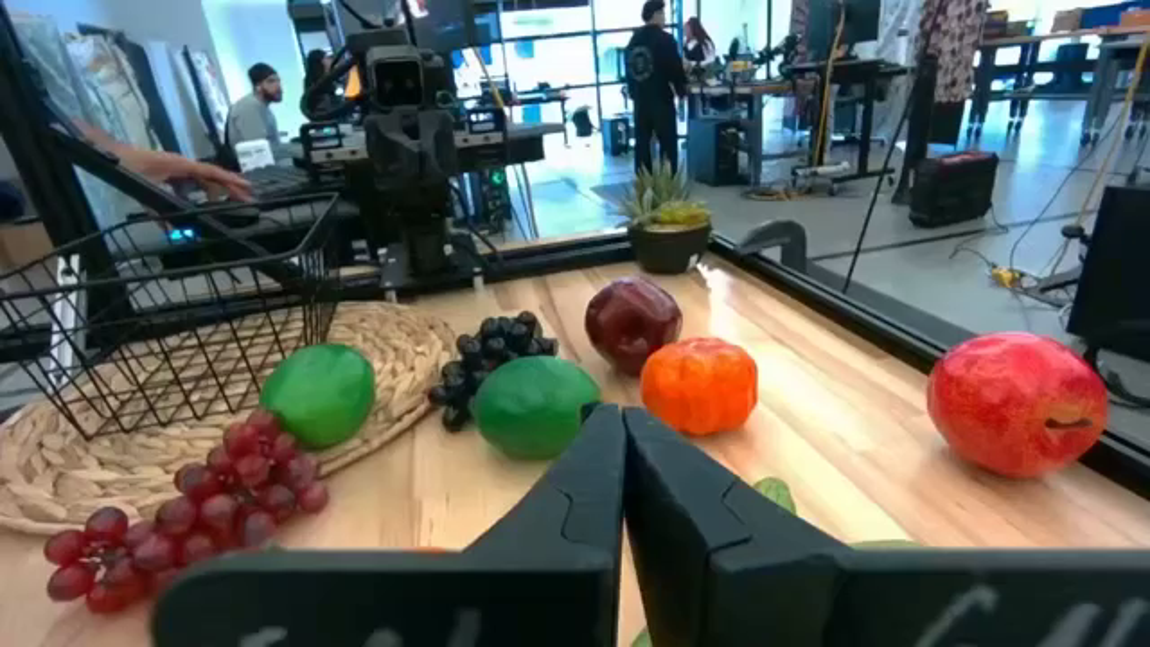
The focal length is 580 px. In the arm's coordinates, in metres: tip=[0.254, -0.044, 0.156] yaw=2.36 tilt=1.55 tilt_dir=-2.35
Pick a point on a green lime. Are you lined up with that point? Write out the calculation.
Green lime: at (317, 394)
Going straight down, the gripper lands: below the image
Offset right in the image ~ -0.184 m
Offset up in the image ~ 0.238 m
Image right, in the arm's axes = (cos(yaw), sin(yaw)) = (cos(2.36), sin(2.36)) = (-0.710, 0.704)
Image up, in the arm's axes = (-sin(yaw), cos(yaw)) = (-0.704, -0.710)
Move = offset right * image right + offset up * image up = -0.184 * (-0.710, 0.704) + 0.238 * (-0.704, -0.710) = (-0.037, -0.299) m
Goal = tip + move = (0.254, -0.044) + (-0.037, -0.299) = (0.217, -0.343) m
Distance to move = sqrt((-0.037)**2 + (-0.299)**2) = 0.301 m
Lined up (within 0.02 m)? 0.301 >= 0.02, so no
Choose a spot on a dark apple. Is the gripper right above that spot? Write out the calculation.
Dark apple: at (633, 322)
Going straight down, the gripper lands: below the image
Offset right in the image ~ 0.029 m
Offset up in the image ~ 0.329 m
Image right, in the arm's axes = (cos(yaw), sin(yaw)) = (cos(2.36), sin(2.36)) = (-0.710, 0.704)
Image up, in the arm's axes = (-sin(yaw), cos(yaw)) = (-0.704, -0.710)
Move = offset right * image right + offset up * image up = 0.029 * (-0.710, 0.704) + 0.329 * (-0.704, -0.710) = (-0.252, -0.213) m
Goal = tip + move = (0.254, -0.044) + (-0.252, -0.213) = (0.002, -0.257) m
Distance to move = sqrt((-0.252)**2 + (-0.213)**2) = 0.330 m
Lined up (within 0.02 m)? 0.330 >= 0.02, so no
